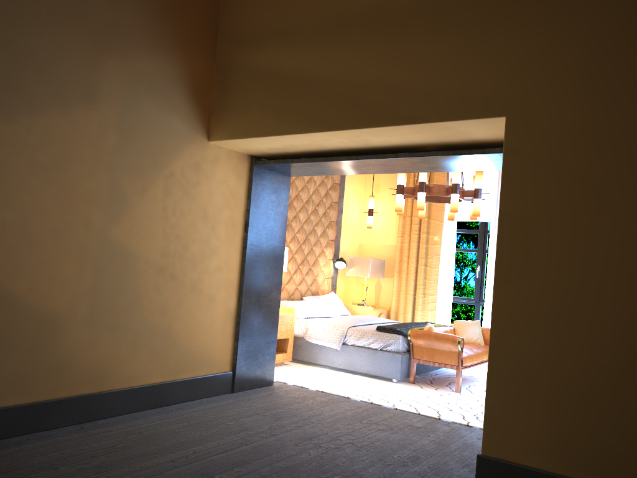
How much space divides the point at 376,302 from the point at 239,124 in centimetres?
519

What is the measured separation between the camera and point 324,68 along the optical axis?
13.4 ft

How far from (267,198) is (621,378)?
134 inches

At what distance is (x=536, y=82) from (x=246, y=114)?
7.35 ft

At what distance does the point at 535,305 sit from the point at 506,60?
1.47 m

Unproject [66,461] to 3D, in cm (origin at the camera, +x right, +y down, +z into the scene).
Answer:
(-142, 119, 312)

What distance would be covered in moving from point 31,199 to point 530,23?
3.23m

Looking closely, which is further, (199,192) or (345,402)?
(345,402)

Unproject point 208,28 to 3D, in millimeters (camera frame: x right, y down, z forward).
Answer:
(-925, -1857, 4622)

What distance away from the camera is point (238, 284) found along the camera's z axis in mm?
5093

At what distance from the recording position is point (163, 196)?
14.2ft

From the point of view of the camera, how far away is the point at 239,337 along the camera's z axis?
5077 mm

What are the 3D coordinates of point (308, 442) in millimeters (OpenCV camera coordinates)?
(-71, 1327, 3822)

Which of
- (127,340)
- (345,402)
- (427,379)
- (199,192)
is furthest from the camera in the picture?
(427,379)

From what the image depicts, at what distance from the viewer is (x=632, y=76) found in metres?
2.94

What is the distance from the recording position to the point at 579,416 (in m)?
2.96

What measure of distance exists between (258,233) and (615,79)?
10.6ft

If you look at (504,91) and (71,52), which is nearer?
(504,91)

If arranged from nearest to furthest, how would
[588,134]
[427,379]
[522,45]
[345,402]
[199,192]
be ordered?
1. [588,134]
2. [522,45]
3. [199,192]
4. [345,402]
5. [427,379]

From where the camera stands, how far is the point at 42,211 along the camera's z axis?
11.6 feet

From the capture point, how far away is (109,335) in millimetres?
3985

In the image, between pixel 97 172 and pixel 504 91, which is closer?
pixel 504 91

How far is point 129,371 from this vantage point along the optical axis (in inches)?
163
